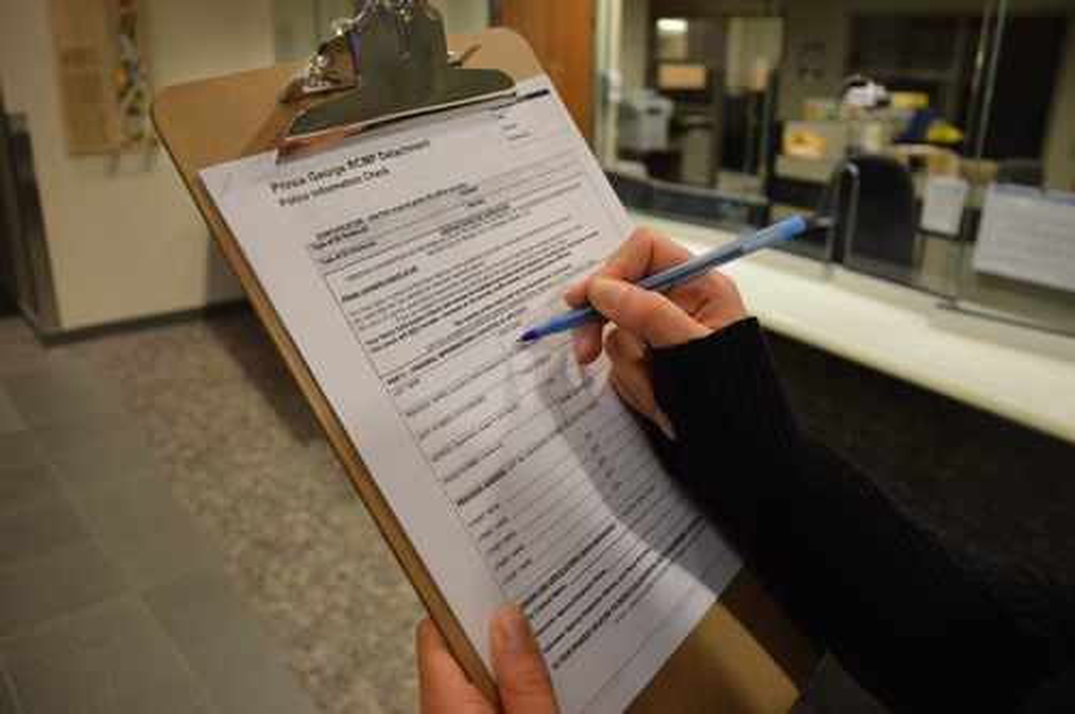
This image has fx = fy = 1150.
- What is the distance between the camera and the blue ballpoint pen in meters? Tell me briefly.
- About 0.502 m.
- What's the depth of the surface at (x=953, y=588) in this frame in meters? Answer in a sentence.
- I'd say 0.530 m.
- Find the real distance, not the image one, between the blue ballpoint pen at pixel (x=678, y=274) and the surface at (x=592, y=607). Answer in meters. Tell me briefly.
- Estimated: 0.147 m.
